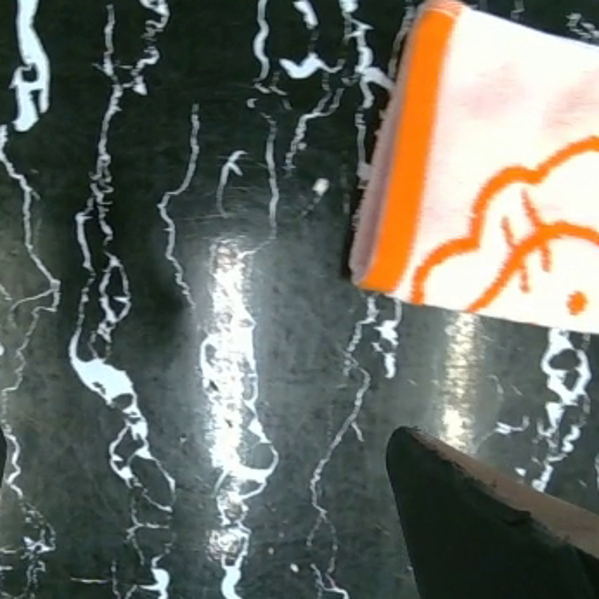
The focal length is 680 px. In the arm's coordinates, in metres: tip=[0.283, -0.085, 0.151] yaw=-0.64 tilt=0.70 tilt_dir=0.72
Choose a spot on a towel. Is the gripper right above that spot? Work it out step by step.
Towel: pixel (561, 184)
Spot straight below the gripper: (142, 341)
Offset right in the image ≈ 0.181 m
Offset up in the image ≈ 0.069 m
Image right, in the arm's axes = (cos(yaw), sin(yaw)) = (cos(-0.64), sin(-0.64)) = (0.802, -0.597)
Image up, in the arm's axes = (-sin(yaw), cos(yaw)) = (0.597, 0.802)
Move = offset right × image right + offset up × image up = 0.181 × (0.802, -0.597) + 0.069 × (0.597, 0.802) = (0.186, -0.053) m
New position = tip + move = (0.283, -0.085) + (0.186, -0.053) = (0.469, -0.138) m
Length of the move = √(0.186² + (-0.053)²) = 0.193 m
Lined up (within 0.02 m)? 0.193 ≥ 0.02, so no
